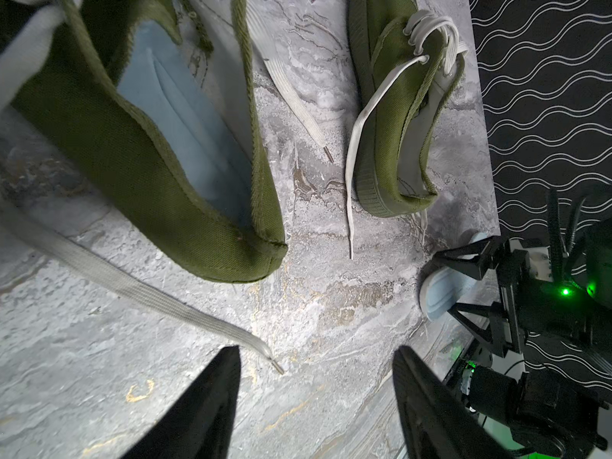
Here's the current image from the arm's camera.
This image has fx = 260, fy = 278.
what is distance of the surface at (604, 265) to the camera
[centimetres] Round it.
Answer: Approx. 22 cm
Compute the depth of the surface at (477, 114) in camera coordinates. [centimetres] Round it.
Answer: Approx. 47 cm
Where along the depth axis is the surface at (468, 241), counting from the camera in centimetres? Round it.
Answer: Approx. 44 cm
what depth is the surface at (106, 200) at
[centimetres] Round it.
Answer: Approx. 16 cm
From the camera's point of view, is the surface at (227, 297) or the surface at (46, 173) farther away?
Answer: The surface at (227, 297)
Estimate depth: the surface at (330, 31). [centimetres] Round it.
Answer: Approx. 25 cm
